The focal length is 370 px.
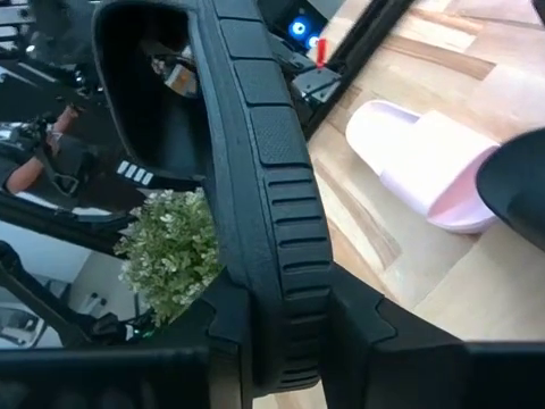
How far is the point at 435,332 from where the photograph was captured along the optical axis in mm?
64

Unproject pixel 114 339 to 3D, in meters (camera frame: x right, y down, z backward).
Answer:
(-0.329, 0.279, -0.745)

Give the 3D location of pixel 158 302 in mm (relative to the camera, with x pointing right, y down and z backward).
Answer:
(-154, 132, -488)

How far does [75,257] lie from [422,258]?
421.6cm

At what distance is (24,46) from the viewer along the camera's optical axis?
0.224 meters

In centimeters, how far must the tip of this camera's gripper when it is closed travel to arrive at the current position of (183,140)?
8.7

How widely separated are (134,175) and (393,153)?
158.5cm

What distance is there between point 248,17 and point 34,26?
0.627 feet

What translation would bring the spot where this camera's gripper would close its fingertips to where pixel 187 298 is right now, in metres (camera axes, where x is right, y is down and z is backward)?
(-0.115, 0.104, -0.366)

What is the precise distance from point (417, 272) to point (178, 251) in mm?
284

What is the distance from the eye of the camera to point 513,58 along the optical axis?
41.2 centimetres

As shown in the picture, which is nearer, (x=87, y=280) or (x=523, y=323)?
(x=523, y=323)

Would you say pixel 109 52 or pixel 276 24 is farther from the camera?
pixel 276 24

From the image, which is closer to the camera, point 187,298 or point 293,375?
point 293,375

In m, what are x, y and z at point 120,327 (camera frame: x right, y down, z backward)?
(-0.324, 0.263, -0.769)

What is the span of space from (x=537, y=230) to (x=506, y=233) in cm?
5.9

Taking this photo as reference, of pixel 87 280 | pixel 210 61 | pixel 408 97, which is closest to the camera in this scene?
pixel 210 61

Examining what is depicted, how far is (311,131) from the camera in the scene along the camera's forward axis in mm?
632

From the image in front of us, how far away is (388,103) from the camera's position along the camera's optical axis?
1.646ft

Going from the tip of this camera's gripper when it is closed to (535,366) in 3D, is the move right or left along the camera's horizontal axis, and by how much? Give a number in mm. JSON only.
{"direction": "right", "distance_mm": 21}

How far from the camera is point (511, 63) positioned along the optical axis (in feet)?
1.347

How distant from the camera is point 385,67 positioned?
1.839ft

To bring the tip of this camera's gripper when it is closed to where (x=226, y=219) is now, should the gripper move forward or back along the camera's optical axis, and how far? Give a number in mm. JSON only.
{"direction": "back", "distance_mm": 24}

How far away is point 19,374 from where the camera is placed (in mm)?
33

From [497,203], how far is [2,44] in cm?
36.2

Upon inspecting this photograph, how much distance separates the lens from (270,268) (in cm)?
8.0

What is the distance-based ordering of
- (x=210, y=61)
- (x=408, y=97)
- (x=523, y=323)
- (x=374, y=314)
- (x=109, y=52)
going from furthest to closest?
(x=408, y=97) → (x=523, y=323) → (x=109, y=52) → (x=210, y=61) → (x=374, y=314)
